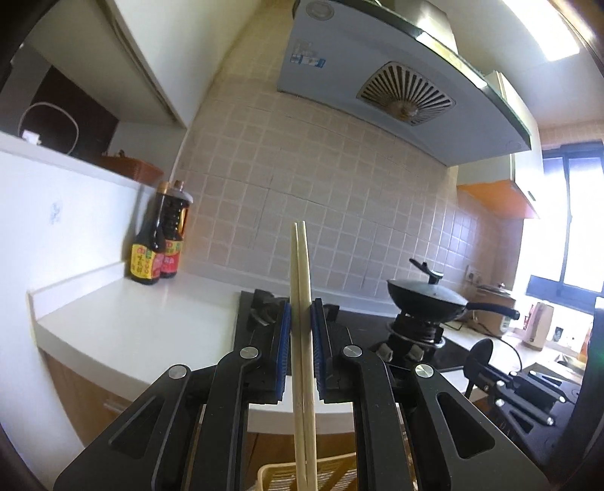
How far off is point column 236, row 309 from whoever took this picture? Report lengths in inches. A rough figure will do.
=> ~22 inches.
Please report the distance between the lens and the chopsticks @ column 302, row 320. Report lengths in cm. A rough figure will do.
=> ~12 centimeters.
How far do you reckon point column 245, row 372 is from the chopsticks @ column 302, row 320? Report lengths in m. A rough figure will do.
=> ~0.05 meters.
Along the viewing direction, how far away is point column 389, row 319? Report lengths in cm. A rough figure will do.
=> ~81 centimeters.
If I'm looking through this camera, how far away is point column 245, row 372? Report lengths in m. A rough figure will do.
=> ~0.07 meters.
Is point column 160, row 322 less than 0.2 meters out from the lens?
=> Nope.
